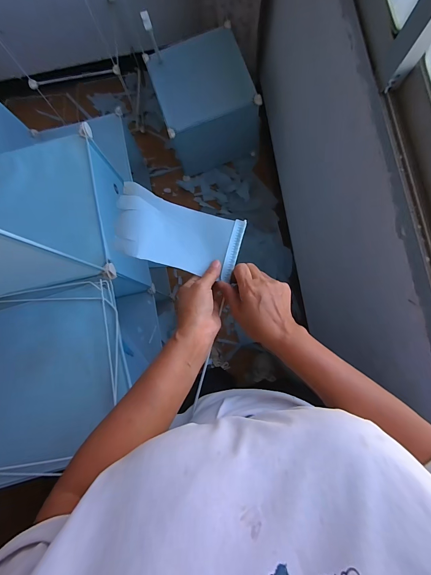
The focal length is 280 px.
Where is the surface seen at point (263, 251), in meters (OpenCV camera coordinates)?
(0.217, -0.168, 1.305)

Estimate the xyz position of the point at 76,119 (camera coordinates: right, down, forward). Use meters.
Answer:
(-0.764, -0.923, 1.497)

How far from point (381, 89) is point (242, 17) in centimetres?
89.9

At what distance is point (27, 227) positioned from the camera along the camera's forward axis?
2.386ft

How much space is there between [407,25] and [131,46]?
56.32 inches

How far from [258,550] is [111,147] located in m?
1.17

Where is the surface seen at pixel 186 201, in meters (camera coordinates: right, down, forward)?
(-0.144, -0.432, 1.394)

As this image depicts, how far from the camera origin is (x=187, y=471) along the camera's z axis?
0.683 feet

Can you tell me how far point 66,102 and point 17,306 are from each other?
1.37 metres

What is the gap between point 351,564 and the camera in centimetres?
15.9

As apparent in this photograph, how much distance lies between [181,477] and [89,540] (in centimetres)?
6.5

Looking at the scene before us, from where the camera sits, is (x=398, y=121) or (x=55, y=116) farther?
(x=55, y=116)

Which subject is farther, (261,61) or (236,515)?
(261,61)

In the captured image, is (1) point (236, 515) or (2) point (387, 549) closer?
(2) point (387, 549)

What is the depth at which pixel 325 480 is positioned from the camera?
0.642 ft

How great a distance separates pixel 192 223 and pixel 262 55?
3.866ft

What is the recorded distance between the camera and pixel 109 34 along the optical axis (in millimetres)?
1174

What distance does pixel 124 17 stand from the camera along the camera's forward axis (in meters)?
1.15

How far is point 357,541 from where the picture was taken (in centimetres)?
16.7

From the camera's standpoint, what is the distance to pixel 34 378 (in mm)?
650

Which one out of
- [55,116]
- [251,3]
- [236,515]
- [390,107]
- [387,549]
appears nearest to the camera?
[387,549]

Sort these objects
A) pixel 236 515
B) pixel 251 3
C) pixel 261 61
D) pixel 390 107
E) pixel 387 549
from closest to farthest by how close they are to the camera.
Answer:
pixel 387 549, pixel 236 515, pixel 390 107, pixel 251 3, pixel 261 61

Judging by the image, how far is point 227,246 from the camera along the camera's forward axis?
417 millimetres
